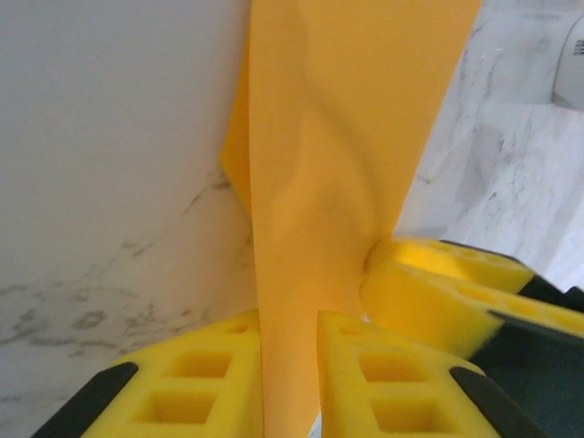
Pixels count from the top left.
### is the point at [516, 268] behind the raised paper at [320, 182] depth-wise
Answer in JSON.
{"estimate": true}

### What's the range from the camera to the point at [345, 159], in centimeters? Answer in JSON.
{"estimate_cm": 11.3}

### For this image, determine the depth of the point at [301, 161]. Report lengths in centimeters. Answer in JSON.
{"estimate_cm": 9.9}

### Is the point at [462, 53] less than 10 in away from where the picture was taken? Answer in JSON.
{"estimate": true}

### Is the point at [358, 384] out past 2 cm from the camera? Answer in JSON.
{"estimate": true}

